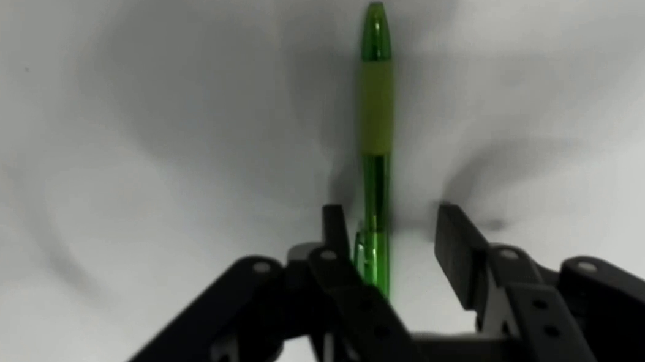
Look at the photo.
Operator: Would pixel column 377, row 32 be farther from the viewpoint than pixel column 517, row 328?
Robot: yes
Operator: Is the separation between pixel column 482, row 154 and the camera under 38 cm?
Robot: yes
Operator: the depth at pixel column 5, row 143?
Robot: 16.5 cm
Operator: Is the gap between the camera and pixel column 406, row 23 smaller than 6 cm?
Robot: no
